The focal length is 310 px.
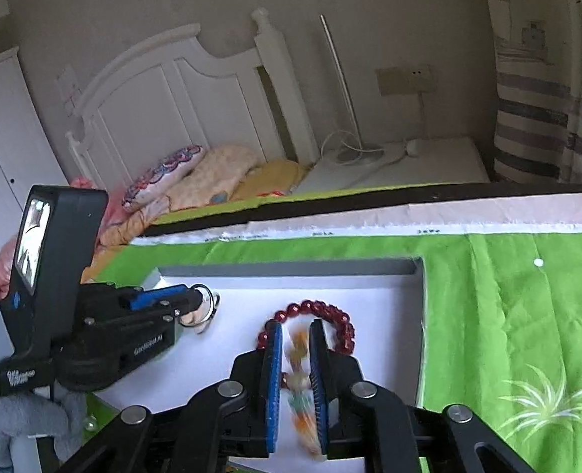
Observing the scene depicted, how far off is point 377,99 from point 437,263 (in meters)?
0.81

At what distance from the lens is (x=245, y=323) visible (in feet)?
0.86

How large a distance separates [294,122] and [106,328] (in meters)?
0.98

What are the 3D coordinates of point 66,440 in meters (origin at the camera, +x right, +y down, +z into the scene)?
(-0.150, 0.131, 0.129)

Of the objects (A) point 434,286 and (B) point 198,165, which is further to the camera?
(B) point 198,165

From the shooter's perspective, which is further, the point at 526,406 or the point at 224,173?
the point at 224,173

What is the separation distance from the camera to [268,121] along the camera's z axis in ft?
3.46

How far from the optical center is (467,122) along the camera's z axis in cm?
81.6

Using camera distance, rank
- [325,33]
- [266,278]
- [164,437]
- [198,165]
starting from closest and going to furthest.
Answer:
[164,437]
[266,278]
[325,33]
[198,165]

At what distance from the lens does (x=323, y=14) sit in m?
0.78

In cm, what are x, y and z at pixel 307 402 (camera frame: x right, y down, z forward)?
(1.0, 10.4, 17.5)

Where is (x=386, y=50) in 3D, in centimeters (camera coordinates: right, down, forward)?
(28.8, -57.1, 78.7)

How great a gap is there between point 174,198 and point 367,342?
844mm

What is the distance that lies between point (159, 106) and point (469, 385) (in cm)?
139.2

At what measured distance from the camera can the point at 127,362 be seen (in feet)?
0.47

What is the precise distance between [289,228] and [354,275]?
0.15m

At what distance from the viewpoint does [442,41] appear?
0.70 meters

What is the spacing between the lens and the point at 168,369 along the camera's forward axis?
0.24 meters

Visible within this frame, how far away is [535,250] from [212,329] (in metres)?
0.31

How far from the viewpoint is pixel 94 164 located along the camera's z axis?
5.219 feet

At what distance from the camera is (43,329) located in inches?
4.26

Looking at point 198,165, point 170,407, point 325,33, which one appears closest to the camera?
point 170,407

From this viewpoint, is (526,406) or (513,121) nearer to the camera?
(526,406)
